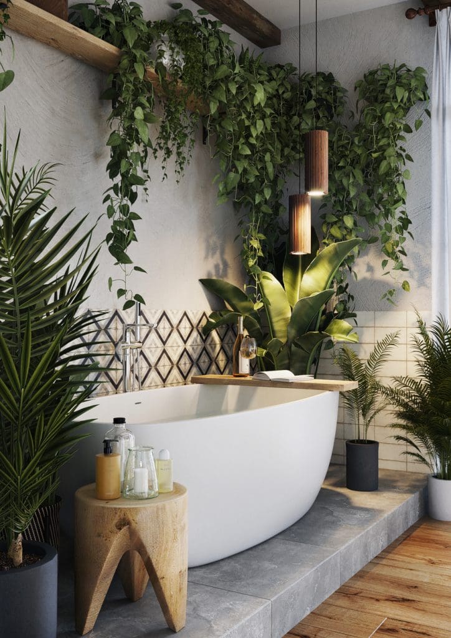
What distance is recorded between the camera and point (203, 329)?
429 centimetres

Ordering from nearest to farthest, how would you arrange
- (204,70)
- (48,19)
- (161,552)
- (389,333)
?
(161,552) → (48,19) → (204,70) → (389,333)

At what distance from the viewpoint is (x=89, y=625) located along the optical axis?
2.04 m

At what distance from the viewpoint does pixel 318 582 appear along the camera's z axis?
2609 mm

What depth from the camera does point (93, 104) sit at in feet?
11.2

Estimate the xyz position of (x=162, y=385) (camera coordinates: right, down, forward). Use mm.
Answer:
(-373, 399, 3879)

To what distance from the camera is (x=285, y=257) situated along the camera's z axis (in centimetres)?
450

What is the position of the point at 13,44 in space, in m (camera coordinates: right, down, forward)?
(-0.91, -1.18, 2.79)

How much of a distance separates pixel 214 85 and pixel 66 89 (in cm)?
89

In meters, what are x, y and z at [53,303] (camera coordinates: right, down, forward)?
(-0.54, -0.05, 2.03)

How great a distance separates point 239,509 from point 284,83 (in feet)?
10.2

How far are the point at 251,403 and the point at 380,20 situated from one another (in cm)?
284

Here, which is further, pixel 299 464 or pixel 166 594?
pixel 299 464

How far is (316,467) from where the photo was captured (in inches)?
124

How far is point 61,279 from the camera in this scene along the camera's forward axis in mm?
2029

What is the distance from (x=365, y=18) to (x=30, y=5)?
2.72 meters

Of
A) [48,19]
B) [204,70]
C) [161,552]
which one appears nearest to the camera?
[161,552]

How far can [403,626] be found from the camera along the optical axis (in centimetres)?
251

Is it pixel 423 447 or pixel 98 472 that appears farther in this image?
pixel 423 447

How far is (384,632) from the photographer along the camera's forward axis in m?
2.46

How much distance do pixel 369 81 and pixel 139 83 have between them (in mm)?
1869

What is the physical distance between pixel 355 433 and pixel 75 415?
2.94 metres

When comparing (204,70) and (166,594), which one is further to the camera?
(204,70)
